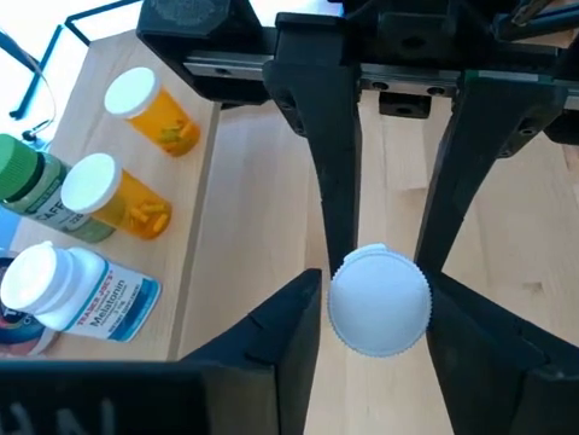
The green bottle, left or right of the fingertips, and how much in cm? 22.5 cm to the left
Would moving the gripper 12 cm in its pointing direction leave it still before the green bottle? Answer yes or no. yes
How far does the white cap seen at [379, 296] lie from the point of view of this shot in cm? ~9.4 cm
